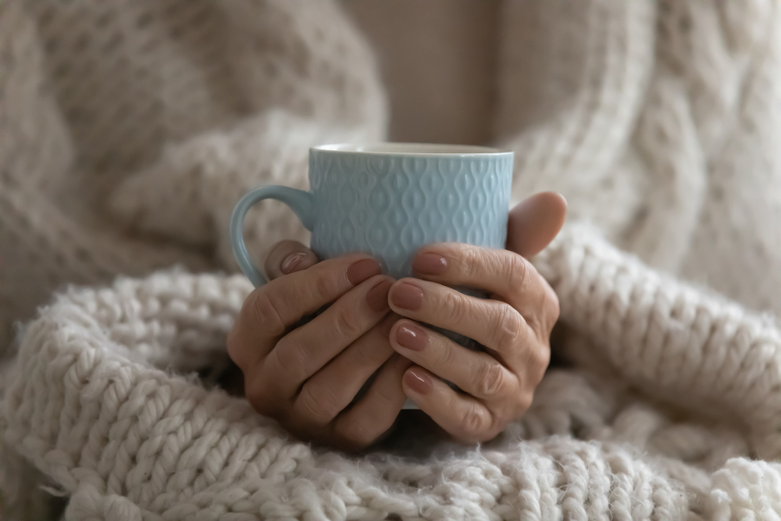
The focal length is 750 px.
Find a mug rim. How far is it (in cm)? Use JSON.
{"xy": [409, 149], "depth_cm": 35.3}
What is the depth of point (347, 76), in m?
0.478
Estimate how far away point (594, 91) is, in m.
0.468
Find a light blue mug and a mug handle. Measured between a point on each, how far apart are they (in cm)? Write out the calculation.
Light blue mug: at (392, 201), depth ≈ 28.8 cm
Mug handle: at (251, 199), depth ≈ 31.6 cm
Gap across the image ≈ 5.9 cm
Depth gap = 31.6 - 28.8 = 2.8 cm
Straight-line distance = √(gap across the image² + depth gap²) = √(5.9² + 2.8²) = 6.5 cm
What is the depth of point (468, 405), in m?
0.316
